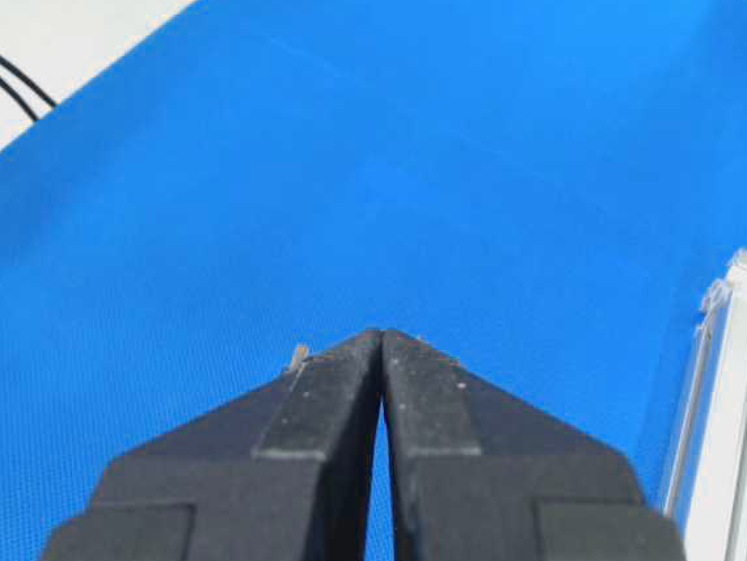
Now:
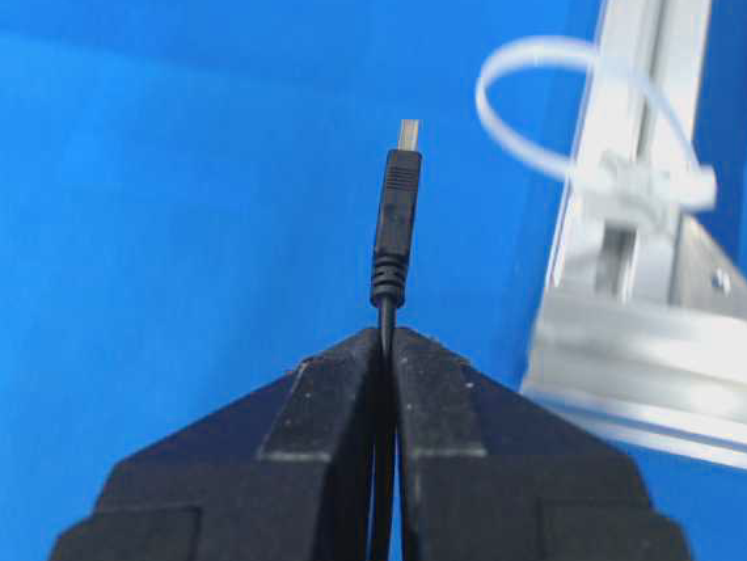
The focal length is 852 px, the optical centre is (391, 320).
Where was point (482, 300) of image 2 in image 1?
out of view
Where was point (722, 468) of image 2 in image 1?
out of view
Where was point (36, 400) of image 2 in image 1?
out of view
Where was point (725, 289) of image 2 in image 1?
out of view
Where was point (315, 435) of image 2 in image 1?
on the gripper
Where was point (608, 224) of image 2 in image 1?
out of view
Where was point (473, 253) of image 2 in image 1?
out of view
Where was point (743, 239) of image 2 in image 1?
out of view
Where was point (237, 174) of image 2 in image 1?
out of view
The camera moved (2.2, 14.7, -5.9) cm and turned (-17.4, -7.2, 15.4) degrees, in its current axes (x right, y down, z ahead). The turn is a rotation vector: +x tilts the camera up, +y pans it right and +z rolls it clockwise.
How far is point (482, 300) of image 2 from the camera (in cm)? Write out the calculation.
Match in image 1: out of view, so can't triangulate
Depth ≈ 24.0 cm
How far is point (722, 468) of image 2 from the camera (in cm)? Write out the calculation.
Match in image 1: out of view, so can't triangulate
Depth ≈ 21.8 cm
